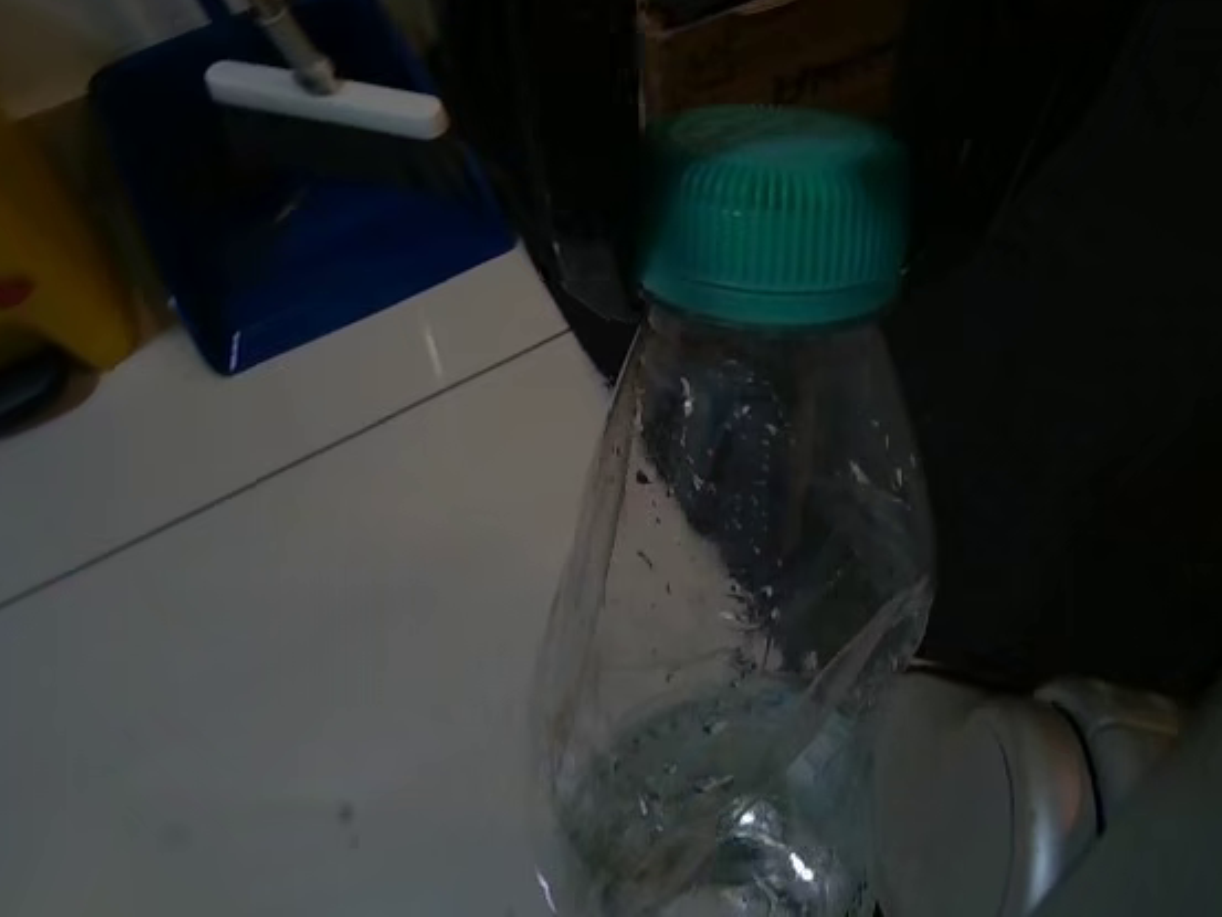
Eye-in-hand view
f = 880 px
Q: gripper aperture needed for the green cap seen at 776,208 (inches)?
A: 1.0
